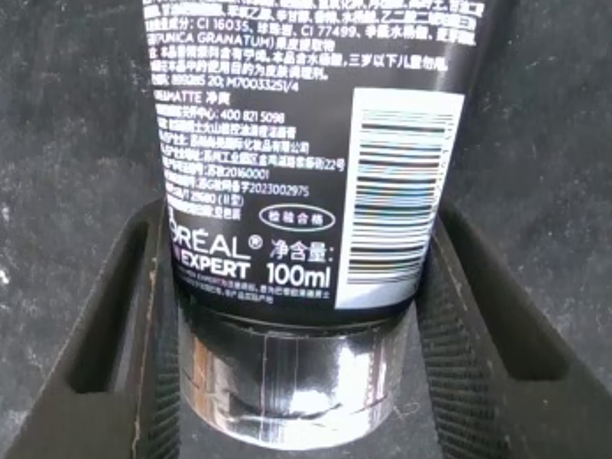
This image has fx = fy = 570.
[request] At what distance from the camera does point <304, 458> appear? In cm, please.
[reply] 16.8 cm
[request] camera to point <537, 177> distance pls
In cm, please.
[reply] 12.4 cm
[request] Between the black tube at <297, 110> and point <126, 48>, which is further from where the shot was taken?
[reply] point <126, 48>
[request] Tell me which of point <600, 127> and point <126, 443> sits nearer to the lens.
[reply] point <126, 443>
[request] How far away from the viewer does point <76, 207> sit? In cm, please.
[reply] 13.1 cm
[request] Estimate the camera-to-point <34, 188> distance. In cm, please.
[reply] 12.7 cm
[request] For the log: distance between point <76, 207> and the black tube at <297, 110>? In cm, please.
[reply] 7.2 cm
